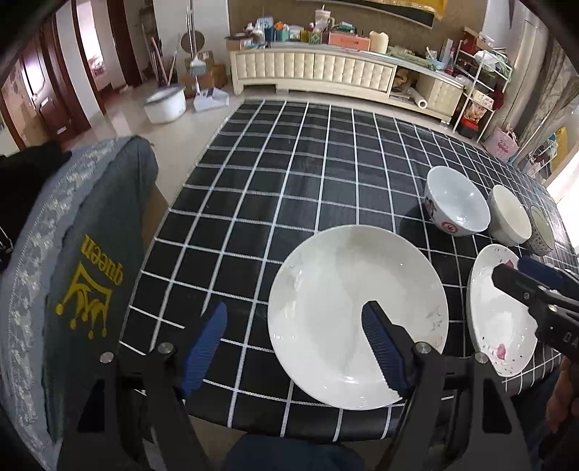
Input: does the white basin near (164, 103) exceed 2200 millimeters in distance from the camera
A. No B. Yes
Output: A. No
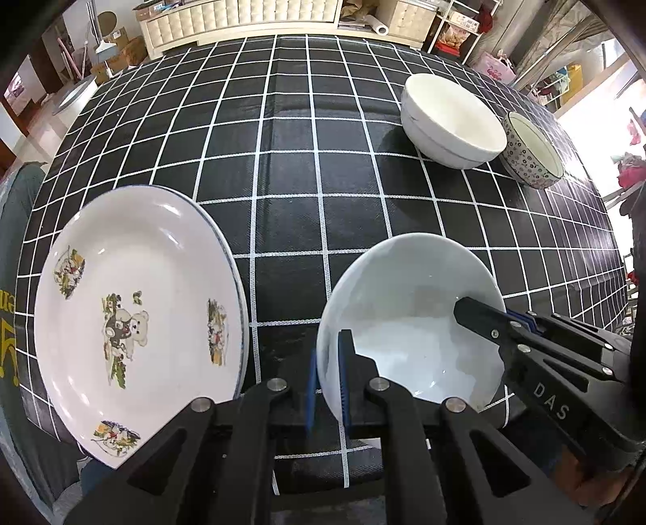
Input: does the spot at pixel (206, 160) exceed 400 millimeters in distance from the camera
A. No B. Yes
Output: A. No
